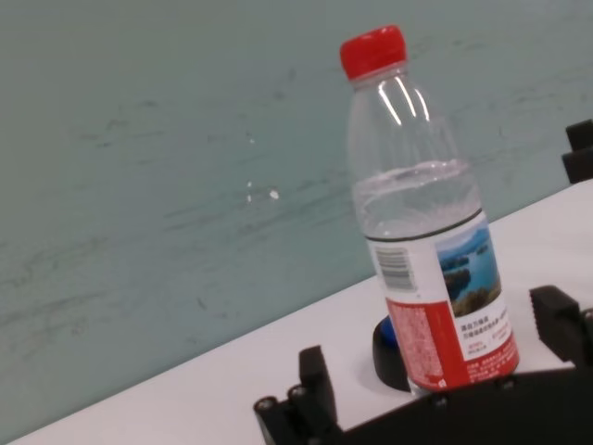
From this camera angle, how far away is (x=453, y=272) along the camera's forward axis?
11.06 inches

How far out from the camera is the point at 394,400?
379 mm

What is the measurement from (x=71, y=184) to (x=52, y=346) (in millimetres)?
145

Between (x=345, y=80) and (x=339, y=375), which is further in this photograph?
(x=345, y=80)

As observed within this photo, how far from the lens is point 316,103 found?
1.890 ft

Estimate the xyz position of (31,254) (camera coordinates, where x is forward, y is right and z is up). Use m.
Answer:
(0.486, -0.234, -0.019)

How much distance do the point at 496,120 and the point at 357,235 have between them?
228 millimetres

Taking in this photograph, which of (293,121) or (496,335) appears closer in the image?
(496,335)

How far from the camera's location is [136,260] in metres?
0.52

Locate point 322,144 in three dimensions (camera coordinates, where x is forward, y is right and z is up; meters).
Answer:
(0.584, 0.021, 0.093)

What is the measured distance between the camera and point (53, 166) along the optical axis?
1.588ft

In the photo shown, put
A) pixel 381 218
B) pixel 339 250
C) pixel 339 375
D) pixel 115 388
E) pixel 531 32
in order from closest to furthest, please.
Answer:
1. pixel 381 218
2. pixel 339 375
3. pixel 115 388
4. pixel 339 250
5. pixel 531 32

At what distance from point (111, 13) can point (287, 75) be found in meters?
0.17

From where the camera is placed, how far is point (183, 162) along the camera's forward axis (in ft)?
1.73

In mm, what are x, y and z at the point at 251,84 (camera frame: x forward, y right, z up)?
(546, -50, 145)

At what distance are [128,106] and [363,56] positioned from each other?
29.3 cm

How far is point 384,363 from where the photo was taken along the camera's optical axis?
397 millimetres

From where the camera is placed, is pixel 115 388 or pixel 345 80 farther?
pixel 345 80

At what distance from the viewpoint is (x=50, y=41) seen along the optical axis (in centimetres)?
47.2

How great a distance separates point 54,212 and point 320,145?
10.37 inches

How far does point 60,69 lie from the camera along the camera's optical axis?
1.567ft

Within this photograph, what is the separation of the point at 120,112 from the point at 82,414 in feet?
0.90

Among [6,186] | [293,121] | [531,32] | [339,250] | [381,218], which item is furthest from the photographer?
[531,32]
